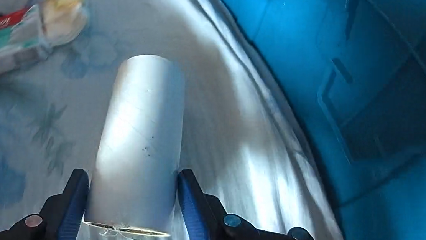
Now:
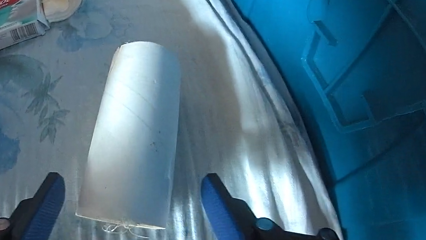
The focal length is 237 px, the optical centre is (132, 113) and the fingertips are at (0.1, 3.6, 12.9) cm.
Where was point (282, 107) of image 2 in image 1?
[291, 135]
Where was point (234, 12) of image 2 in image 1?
[240, 36]
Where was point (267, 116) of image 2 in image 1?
[275, 141]
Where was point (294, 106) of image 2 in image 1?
[303, 136]
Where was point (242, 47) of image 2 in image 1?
[251, 76]
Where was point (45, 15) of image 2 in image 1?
[48, 38]
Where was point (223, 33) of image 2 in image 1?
[231, 60]
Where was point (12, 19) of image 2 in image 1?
[13, 42]
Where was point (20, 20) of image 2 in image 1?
[22, 44]
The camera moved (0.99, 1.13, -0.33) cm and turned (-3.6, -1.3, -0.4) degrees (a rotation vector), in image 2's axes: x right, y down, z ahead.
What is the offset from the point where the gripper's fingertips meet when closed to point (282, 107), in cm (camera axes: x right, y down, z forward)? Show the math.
Match in image 1: (291, 135)
Lens distortion: too large to triangulate
Depth by eye: about 13.8 cm
Right of the camera: about 10.2 cm
Down from the camera: about -0.4 cm
Offset = (right, down, depth) - fingertips = (10.2, -0.4, 13.8) - (0.1, 3.6, 12.9) = (10.1, -4.0, 0.9) cm
Between the fingers? no
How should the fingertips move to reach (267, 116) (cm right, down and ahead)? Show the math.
Match in image 1: (275, 141)
Lens distortion: too large to triangulate
Depth by eye: about 13.8 cm
Right of the camera: about 8.9 cm
Down from the camera: about 0.2 cm
Offset = (right, down, depth) - fingertips = (8.9, 0.2, 13.8) - (0.1, 3.6, 12.9) = (8.8, -3.4, 0.9) cm
Between the fingers? no
